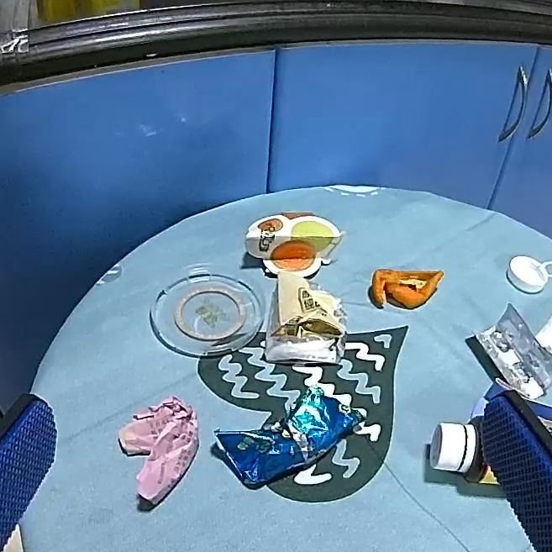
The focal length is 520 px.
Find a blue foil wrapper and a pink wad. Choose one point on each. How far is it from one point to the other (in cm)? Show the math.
Blue foil wrapper: at (266, 453), depth ≈ 29.4 cm
Pink wad: at (164, 433), depth ≈ 29.1 cm
Difference across the image ≈ 6.2 cm
Depth difference = 29.4 − 29.1 = 0.3 cm
Distance = √(difference across the image² + depth difference²) = √(6.2² + 0.3²) = 6.2 cm
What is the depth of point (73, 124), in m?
0.404
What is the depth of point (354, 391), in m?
0.353
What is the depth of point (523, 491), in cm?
8.6
